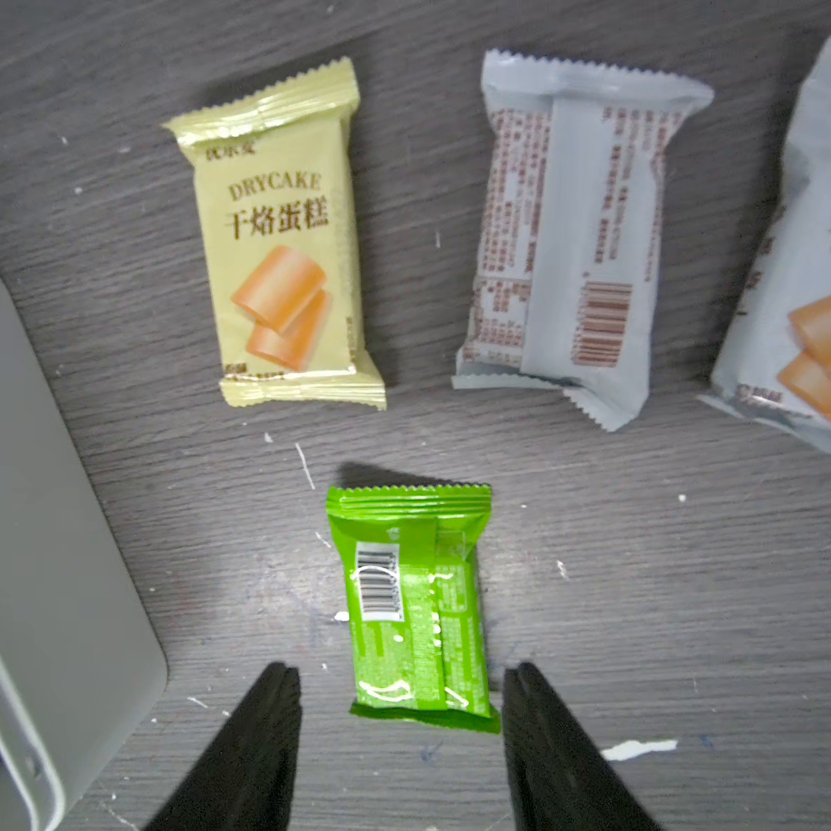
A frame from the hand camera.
**Want the white packet at (583, 122) closer to the image centre? Push it from which side, right or left? Return JSON.**
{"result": "right"}

**With pixel columns counted from the left edge, is the centre column minus the pale yellow packet at (264, 148)'s column positive or negative? Return JSON.**
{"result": "positive"}

**If someone slid the pale yellow packet at (264, 148) farther out on the gripper's same side, would it move right or left as seen by the camera? Return JSON.**
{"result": "left"}

**If the green packet at (403, 532) and the white packet at (583, 122) were packed in a box in reverse order from how the photo shows them, which side would the white packet at (583, 122) be on, right or left? Return JSON.**
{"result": "left"}

